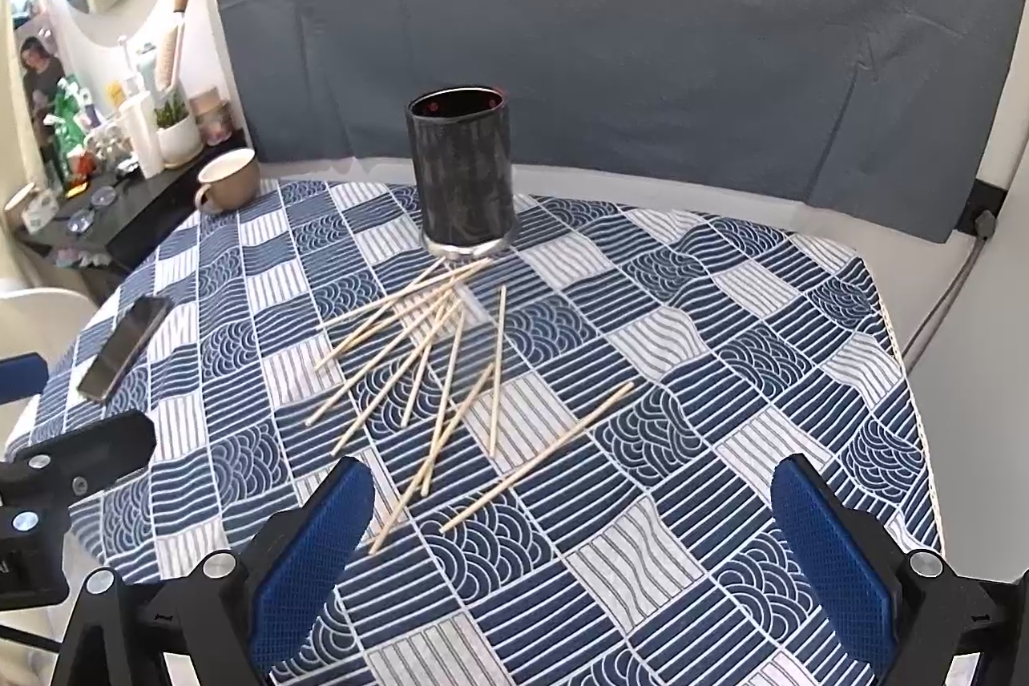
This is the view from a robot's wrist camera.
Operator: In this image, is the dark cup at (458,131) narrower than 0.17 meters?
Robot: yes
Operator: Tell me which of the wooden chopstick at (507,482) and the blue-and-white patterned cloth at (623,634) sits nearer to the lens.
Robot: the blue-and-white patterned cloth
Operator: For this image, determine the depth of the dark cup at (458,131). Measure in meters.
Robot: roughly 0.430 meters
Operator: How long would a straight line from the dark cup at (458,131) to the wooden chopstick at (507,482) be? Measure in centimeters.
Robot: roughly 31.2 centimeters
